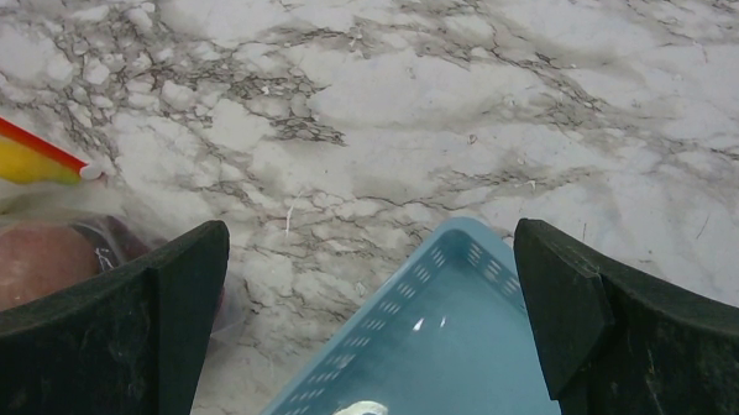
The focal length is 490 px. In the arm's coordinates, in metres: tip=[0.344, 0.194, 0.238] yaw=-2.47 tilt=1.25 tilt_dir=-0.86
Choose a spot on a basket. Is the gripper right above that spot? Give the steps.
Basket: pixel (439, 389)
Spot straight below the gripper: (421, 299)
Gap right in the image ≈ 0.009 m
Gap up in the image ≈ -0.059 m
Image right, in the arm's axes = (cos(yaw), sin(yaw)) = (cos(-2.47), sin(-2.47)) = (-0.783, -0.622)
Image up, in the arm's axes = (-sin(yaw), cos(yaw)) = (0.622, -0.783)
Move = gap right × image right + gap up × image up = 0.009 × (-0.783, -0.622) + (-0.059) × (0.622, -0.783) = (-0.044, 0.041) m
New position = tip + move = (0.344, 0.194) + (-0.044, 0.041) = (0.300, 0.235) m
Distance to move = √((-0.044)² + 0.041²) = 0.060 m
Lined up (within 0.02 m)? 0.060 ≥ 0.02, so no
